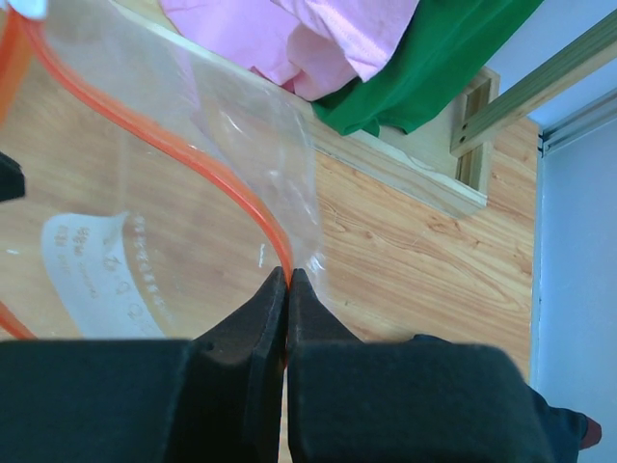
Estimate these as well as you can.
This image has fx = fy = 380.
<question>depth from camera for pixel [243, 40]
Tell me briefly.</question>
<answer>In camera coordinates, pixel [243, 40] has a depth of 46.2 centimetres.</answer>
<question>how far apart pixel [375, 141] and pixel [243, 40]
Tell me briefly.</question>
<answer>Pixel [243, 40] lies at a distance from pixel [375, 141] of about 20.8 centimetres.</answer>
<question>If I'm looking through this camera, how far away is pixel [365, 151]? Tell me briefly.</question>
<answer>The depth of pixel [365, 151] is 44.0 centimetres.</answer>
